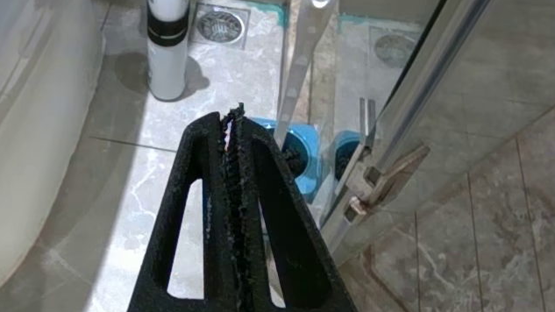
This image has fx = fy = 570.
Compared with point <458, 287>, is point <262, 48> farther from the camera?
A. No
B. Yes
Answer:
B
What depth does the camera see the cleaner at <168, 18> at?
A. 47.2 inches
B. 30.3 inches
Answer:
B
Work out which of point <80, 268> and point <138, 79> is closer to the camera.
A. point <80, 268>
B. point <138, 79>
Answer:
A
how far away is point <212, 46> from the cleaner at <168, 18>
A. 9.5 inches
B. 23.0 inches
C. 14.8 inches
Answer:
A
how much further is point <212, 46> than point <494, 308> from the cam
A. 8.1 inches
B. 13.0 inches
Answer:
A
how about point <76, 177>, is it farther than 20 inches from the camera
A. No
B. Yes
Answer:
B
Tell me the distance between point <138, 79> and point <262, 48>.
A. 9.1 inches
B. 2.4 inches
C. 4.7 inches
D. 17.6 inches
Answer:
A
